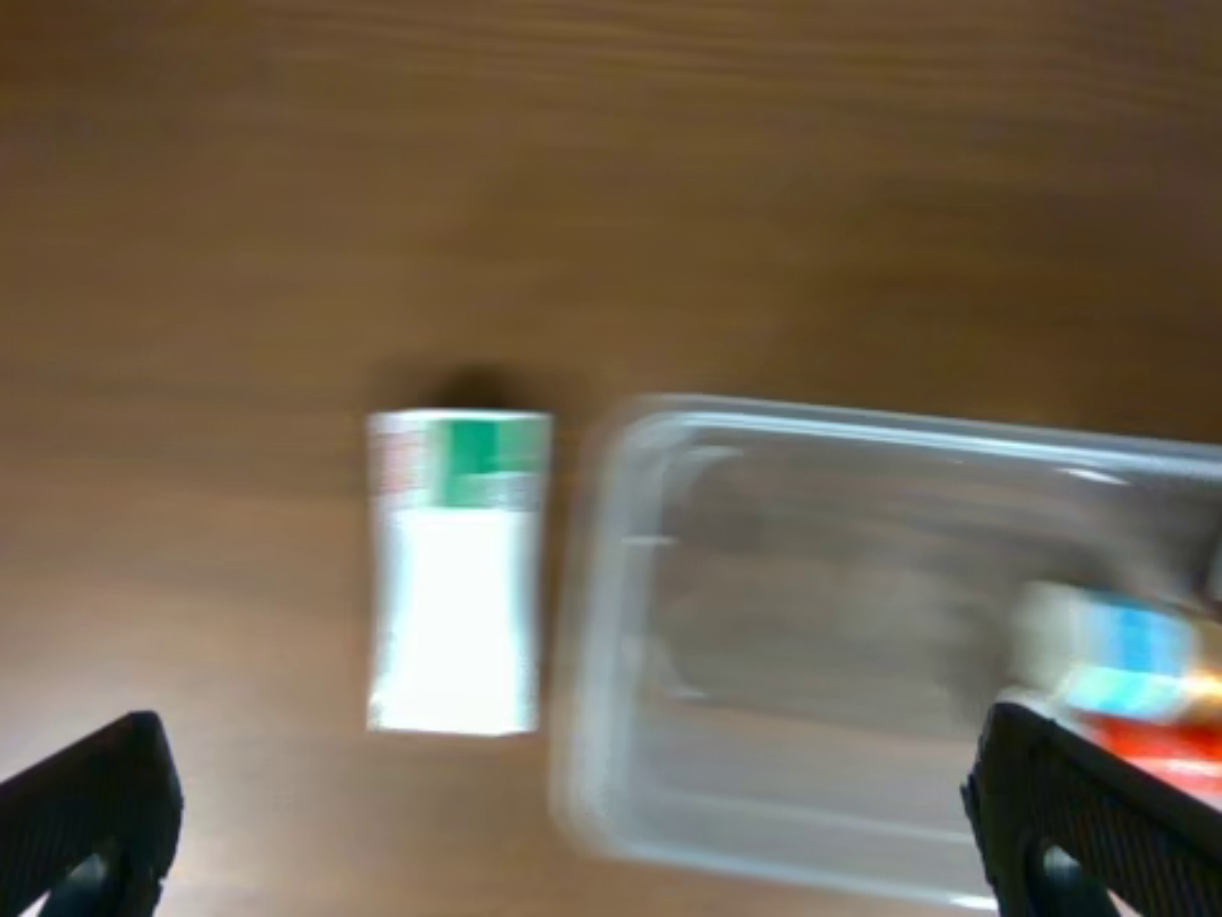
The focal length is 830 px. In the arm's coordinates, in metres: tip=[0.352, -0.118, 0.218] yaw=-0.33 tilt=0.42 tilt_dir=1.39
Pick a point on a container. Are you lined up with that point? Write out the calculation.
Container: at (815, 543)
Where the gripper would land: (619, 525)
Error right in the picture ≈ 0.077 m
Error up in the picture ≈ -0.005 m
Picture right, in the arm's axes = (cos(yaw), sin(yaw)) = (cos(-0.33), sin(-0.33)) = (0.946, -0.324)
Picture up, in the arm's axes = (-sin(yaw), cos(yaw)) = (0.324, 0.946)
Move = error right × picture right + error up × picture up = 0.077 × (0.946, -0.324) + (-0.005) × (0.324, 0.946) = (0.071, -0.030) m
Target = tip + move = (0.352, -0.118) + (0.071, -0.030) = (0.423, -0.148) m
Length of the move = √(0.071² + (-0.030)²) = 0.077 m
Lined up (within 0.02 m)? 0.077 ≥ 0.02, so no
